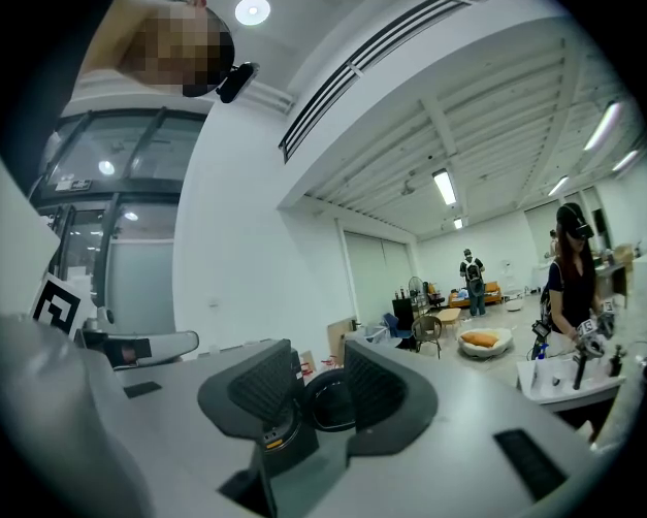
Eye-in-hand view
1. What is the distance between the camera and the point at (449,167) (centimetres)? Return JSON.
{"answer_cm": 177.9}
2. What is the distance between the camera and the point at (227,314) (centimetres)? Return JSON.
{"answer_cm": 129.4}
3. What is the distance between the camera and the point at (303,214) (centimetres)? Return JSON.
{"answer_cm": 224.3}
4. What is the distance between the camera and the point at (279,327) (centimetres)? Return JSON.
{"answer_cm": 158.5}
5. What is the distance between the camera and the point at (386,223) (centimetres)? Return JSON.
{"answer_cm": 386.6}
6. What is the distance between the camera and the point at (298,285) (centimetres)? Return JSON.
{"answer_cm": 189.0}
